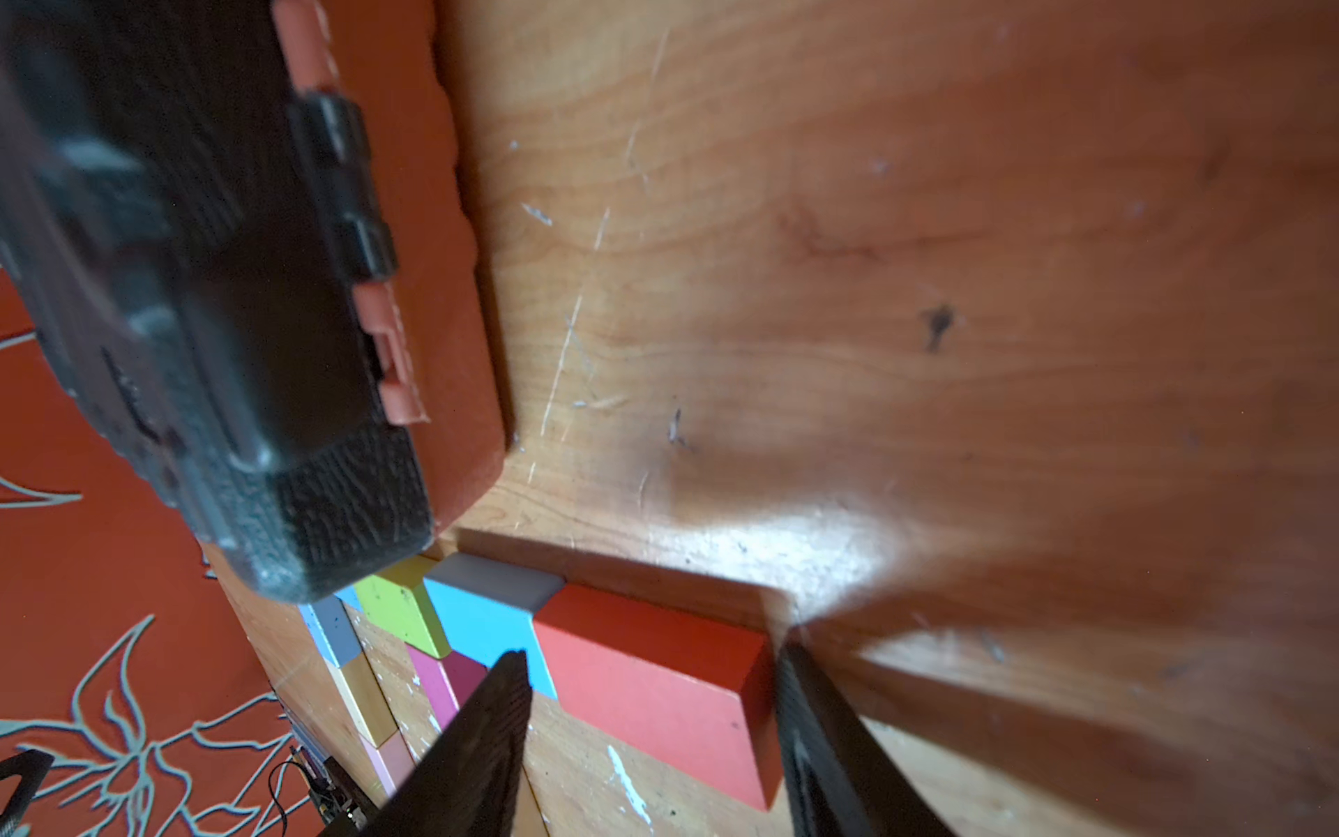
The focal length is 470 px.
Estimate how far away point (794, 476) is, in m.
0.081
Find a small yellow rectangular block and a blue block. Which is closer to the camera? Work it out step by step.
Small yellow rectangular block: at (356, 681), depth ≈ 29.7 cm
Blue block: at (485, 597), depth ≈ 13.5 cm
Compare the depths: 13.5 < 29.7
Answer: blue block
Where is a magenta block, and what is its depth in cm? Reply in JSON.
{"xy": [453, 675], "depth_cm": 17.9}
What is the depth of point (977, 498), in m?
0.066
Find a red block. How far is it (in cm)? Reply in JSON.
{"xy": [662, 675], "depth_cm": 9.8}
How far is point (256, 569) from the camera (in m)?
0.085
